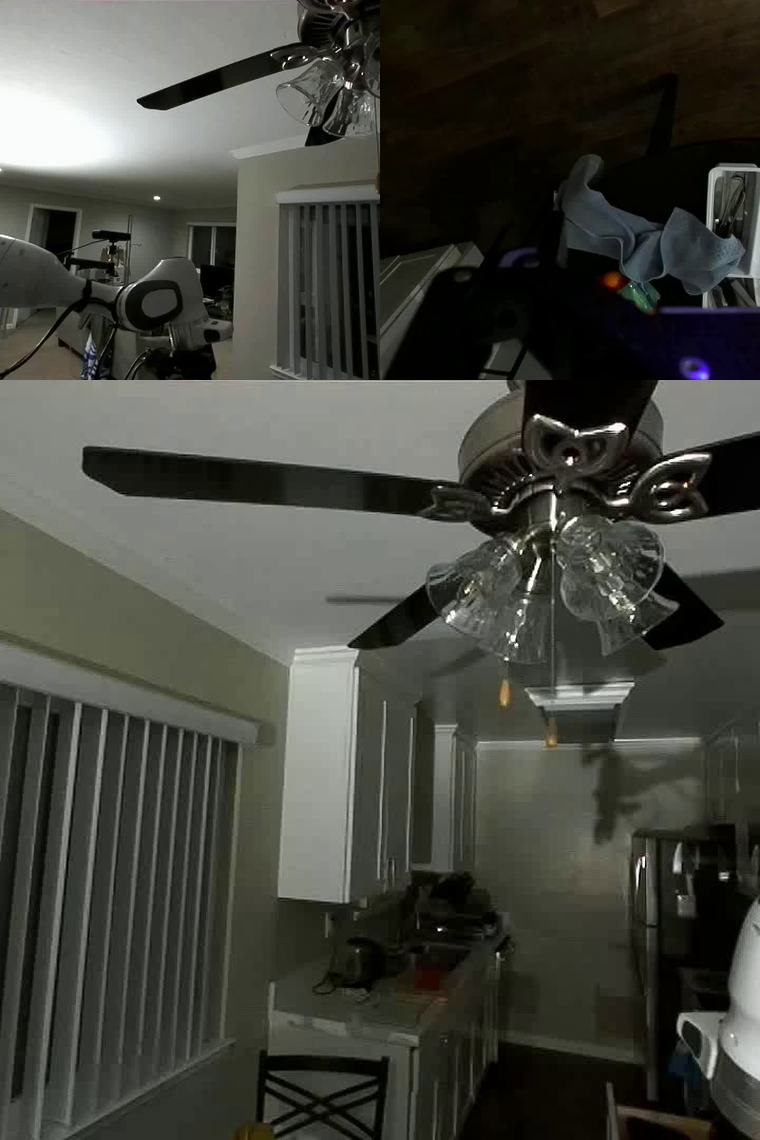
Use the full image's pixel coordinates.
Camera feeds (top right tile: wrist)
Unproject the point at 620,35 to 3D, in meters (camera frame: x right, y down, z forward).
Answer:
(0.157, -0.473, 1.177)

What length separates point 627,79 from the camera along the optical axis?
1.247m

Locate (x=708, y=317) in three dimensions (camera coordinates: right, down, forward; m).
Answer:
(0.034, 0.031, 0.091)

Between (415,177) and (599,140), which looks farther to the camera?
(415,177)

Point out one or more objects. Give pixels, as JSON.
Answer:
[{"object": "blue-grey cloth", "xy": [647, 243]}, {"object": "white cutlery tray", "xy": [755, 226]}]

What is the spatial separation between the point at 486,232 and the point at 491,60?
0.853 metres

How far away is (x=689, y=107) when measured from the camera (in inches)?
48.34

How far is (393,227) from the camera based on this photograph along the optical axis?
2.097m

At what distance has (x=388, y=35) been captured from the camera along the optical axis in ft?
4.748

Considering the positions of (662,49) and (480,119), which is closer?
(662,49)

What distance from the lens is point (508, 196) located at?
171.4 centimetres

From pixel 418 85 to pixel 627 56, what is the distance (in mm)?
825

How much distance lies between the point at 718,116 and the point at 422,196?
1382mm

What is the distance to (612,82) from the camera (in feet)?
4.162

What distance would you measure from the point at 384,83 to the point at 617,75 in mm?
936

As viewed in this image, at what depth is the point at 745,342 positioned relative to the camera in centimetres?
8.4

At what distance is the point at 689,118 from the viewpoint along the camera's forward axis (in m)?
1.247

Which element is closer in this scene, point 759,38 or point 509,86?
point 759,38
